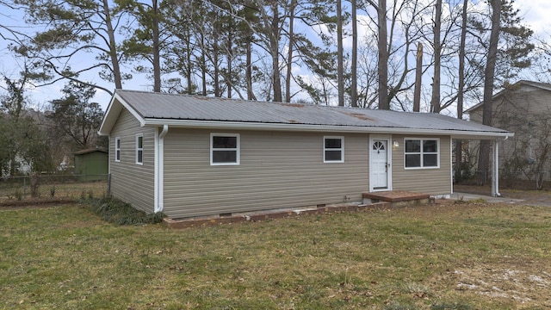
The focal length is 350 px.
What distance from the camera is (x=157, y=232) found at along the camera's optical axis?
693cm

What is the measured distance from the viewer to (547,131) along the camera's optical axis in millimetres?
16922

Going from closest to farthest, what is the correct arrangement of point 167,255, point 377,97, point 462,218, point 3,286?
1. point 3,286
2. point 167,255
3. point 462,218
4. point 377,97

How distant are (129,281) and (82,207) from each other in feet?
23.7

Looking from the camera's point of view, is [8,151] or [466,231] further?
[8,151]

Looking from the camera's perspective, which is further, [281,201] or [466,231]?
[281,201]

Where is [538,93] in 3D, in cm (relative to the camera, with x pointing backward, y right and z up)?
(-1900, 1410, 330)

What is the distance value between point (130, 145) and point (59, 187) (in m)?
7.31

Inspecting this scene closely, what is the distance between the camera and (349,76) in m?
22.5

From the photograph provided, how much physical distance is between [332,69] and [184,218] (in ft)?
51.1

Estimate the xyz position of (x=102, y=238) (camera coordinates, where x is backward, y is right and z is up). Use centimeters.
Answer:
(-642, -313, -152)

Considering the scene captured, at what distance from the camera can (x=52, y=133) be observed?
23.4 meters

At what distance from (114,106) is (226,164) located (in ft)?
14.6

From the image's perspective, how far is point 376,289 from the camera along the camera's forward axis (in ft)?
12.9

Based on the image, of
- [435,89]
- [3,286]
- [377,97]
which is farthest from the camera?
[377,97]

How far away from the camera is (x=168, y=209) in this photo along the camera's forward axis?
7.93 m

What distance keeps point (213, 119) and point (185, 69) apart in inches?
600

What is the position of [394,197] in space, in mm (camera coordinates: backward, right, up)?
(-10008, 3366, -1203)

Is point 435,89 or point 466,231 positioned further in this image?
point 435,89

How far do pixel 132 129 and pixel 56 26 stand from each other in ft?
36.3

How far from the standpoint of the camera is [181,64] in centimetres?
2161

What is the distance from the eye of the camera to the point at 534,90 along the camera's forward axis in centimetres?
1920

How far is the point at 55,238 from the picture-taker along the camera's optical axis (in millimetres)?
6512
